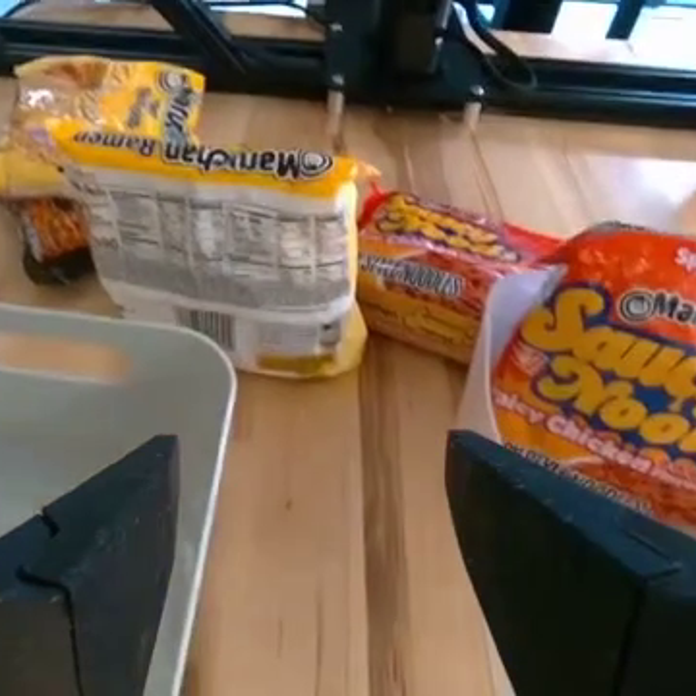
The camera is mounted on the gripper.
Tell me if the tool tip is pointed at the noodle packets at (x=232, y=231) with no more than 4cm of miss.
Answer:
Yep
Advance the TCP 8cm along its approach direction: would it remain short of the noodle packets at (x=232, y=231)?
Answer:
Yep
